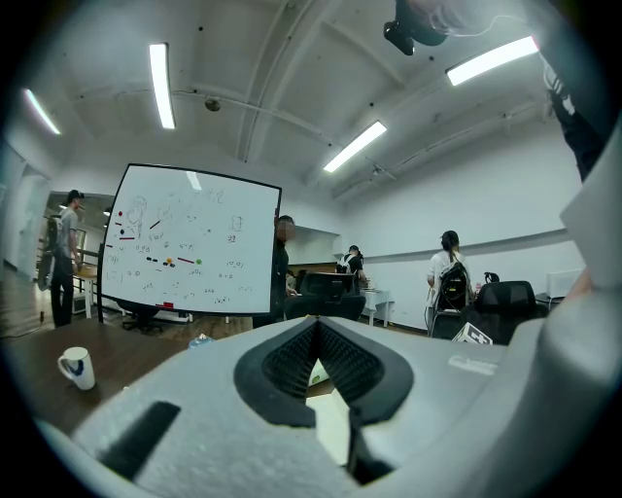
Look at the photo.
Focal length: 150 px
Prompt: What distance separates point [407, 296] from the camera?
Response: About 2353mm.

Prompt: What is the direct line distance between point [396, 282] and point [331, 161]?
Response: About 2478mm.

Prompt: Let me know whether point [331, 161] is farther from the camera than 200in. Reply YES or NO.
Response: NO.

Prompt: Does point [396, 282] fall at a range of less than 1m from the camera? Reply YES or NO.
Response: NO.

